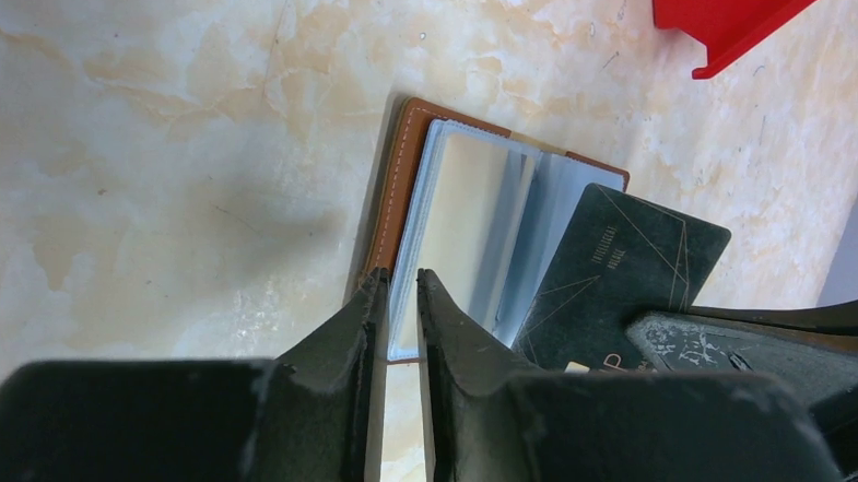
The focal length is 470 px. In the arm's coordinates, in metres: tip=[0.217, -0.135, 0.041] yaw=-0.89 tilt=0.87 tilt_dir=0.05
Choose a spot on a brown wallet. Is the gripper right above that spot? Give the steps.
Brown wallet: at (419, 110)
Spot straight below the gripper: (354, 258)
Gap right in the image ~ 0.024 m
Gap up in the image ~ 0.053 m
Image right, in the arm's axes = (cos(yaw), sin(yaw)) = (cos(-0.89), sin(-0.89)) = (0.629, -0.777)
Image up, in the arm's axes = (-sin(yaw), cos(yaw)) = (0.777, 0.629)
Move = gap right * image right + gap up * image up = 0.024 * (0.629, -0.777) + 0.053 * (0.777, 0.629) = (0.056, 0.015) m
Goal = tip + move = (0.217, -0.135) + (0.056, 0.015) = (0.273, -0.120) m
Length of the move = sqrt(0.056**2 + 0.015**2) = 0.058 m
Lined up (within 0.02 m)? 0.058 >= 0.02, so no
